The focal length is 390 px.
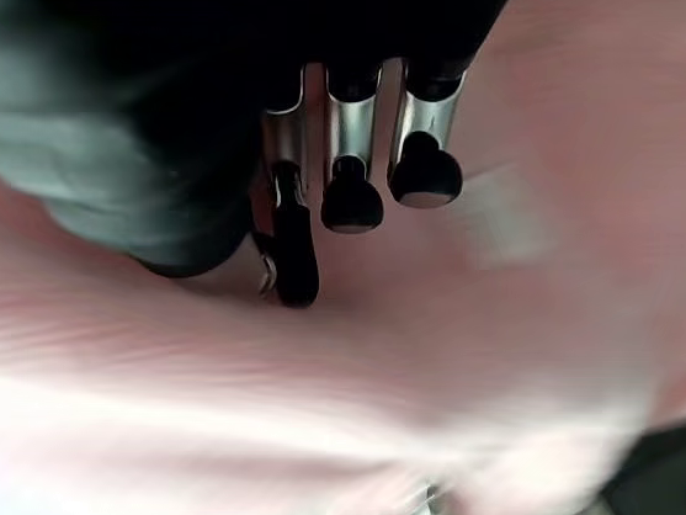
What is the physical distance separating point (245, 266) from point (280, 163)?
41mm

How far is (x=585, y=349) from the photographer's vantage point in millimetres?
195

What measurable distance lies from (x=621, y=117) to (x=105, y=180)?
26.3 centimetres

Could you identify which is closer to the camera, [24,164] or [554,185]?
[24,164]

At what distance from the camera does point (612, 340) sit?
201 millimetres

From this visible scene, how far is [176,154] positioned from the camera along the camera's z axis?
78mm

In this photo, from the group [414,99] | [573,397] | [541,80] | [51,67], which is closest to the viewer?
[51,67]

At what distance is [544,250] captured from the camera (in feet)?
0.693

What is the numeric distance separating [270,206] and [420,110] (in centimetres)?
6.1

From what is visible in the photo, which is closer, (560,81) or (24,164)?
(24,164)

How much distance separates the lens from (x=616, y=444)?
195 mm

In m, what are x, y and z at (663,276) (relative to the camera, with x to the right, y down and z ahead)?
(0.164, 0.010, 0.215)

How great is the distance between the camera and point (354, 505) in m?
0.186

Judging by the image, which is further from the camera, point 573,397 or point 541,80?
point 541,80

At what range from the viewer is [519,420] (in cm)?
17.3

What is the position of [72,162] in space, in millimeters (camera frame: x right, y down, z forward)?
(-54, -19, 73)

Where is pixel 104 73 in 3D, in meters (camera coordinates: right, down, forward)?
(-0.039, -0.030, 0.061)

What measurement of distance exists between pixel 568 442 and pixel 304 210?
0.545 feet

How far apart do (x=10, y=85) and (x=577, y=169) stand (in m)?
0.244

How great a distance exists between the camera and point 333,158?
0.478ft

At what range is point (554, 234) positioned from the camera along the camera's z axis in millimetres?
215

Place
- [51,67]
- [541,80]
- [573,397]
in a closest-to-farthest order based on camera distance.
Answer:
[51,67] < [573,397] < [541,80]

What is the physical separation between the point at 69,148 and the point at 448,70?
97 mm
